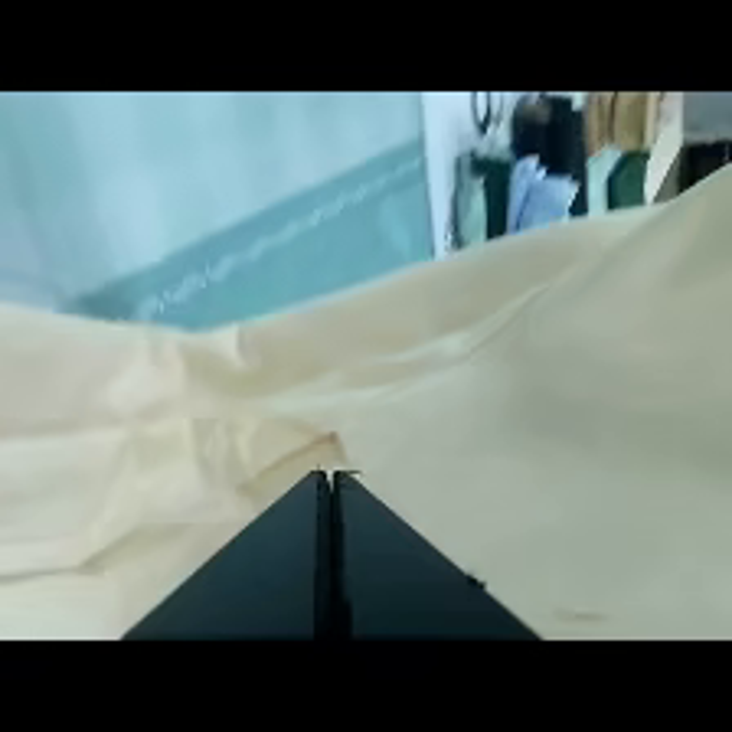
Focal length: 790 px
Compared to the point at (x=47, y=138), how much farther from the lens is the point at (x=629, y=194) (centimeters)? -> 126.5
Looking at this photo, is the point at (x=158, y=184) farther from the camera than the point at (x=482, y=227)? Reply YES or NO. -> NO
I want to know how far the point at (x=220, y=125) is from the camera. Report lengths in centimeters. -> 41.7
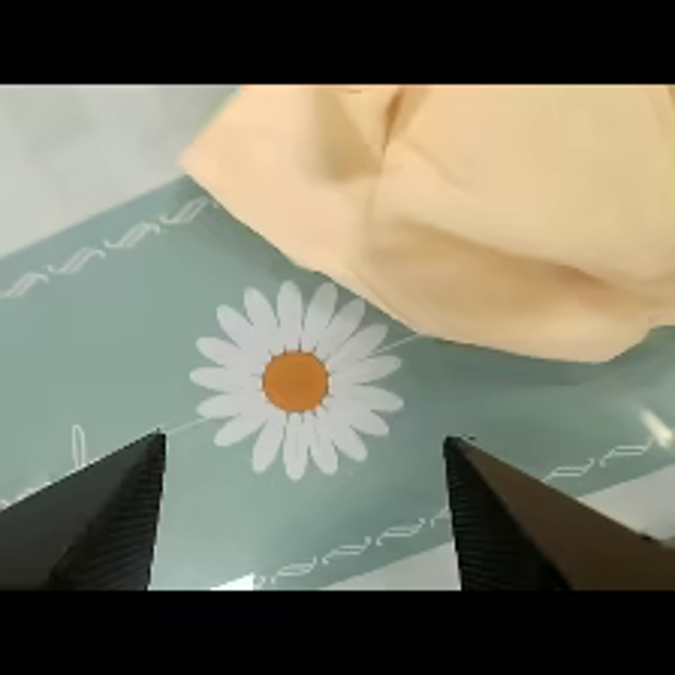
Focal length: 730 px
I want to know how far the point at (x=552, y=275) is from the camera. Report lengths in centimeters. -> 37.8
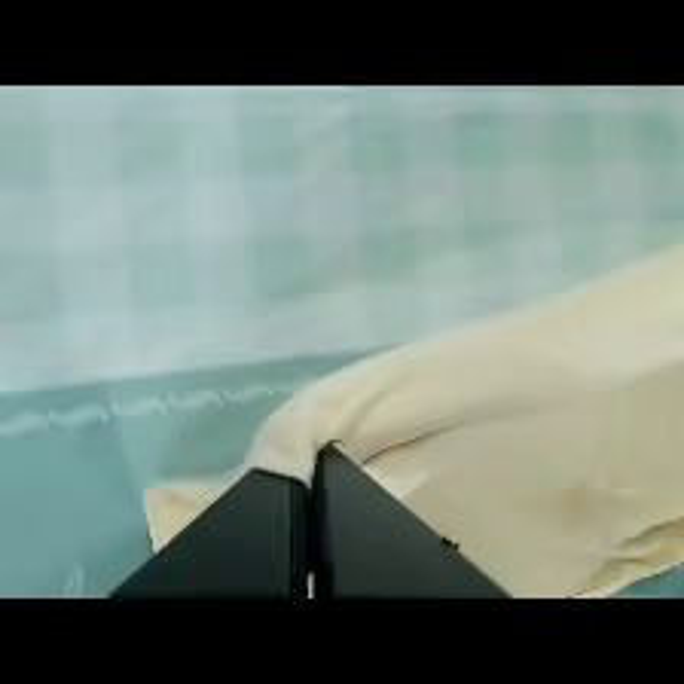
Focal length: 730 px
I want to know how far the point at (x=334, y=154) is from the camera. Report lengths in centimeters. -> 49.8
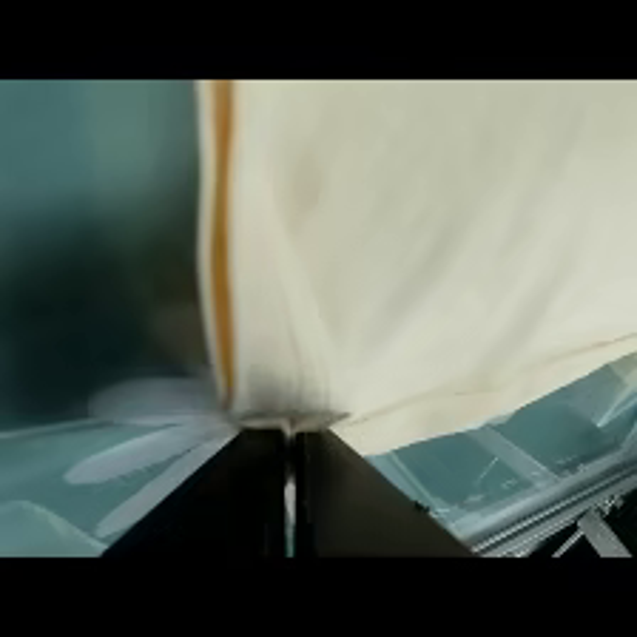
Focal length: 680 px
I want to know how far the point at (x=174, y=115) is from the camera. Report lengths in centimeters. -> 10.7
